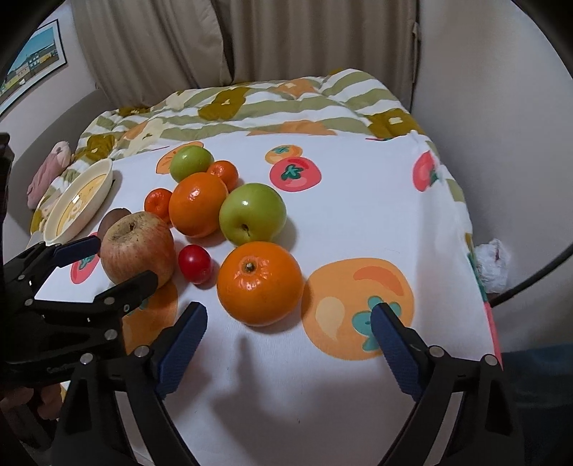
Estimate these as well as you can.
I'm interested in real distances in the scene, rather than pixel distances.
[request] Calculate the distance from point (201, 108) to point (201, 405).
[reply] 42.7 inches
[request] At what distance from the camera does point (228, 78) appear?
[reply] 36.9 inches
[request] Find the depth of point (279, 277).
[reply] 5.1 inches
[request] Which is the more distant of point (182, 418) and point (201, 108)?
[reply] point (201, 108)
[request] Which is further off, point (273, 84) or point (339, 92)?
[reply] point (273, 84)
